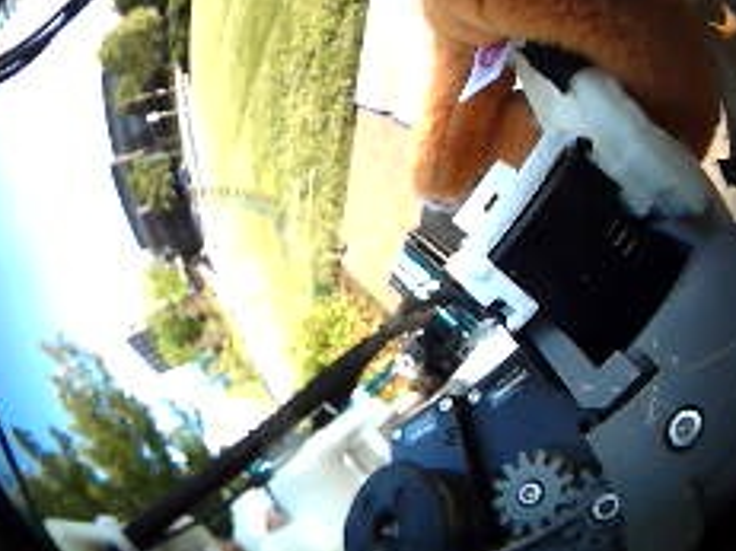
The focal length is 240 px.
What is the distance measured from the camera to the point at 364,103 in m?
0.625

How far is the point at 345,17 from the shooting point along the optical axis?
37.84 inches

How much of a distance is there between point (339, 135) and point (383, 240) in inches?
32.75

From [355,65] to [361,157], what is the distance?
607 millimetres

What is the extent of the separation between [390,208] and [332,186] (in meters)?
0.648

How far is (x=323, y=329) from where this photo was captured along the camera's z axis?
219.5 centimetres

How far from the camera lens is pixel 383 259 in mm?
1803

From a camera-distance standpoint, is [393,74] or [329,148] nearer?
[393,74]

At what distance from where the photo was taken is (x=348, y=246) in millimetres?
2102

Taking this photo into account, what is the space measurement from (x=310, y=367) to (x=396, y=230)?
138.1 cm

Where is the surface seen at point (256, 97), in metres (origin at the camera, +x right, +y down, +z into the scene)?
(-1.408, -2.153, 2.313)

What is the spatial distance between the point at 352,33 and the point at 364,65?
3.118 ft

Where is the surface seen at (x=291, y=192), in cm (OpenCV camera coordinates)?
(-86.9, -91.6, 254.9)

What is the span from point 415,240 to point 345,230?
5.252 feet

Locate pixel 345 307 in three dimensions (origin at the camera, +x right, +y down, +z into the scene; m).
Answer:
(-0.213, 0.310, 2.334)

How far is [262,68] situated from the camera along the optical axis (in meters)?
1.930

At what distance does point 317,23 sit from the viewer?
112.8 cm

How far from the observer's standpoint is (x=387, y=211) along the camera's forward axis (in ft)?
5.081

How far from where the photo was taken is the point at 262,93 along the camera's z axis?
7.049 feet
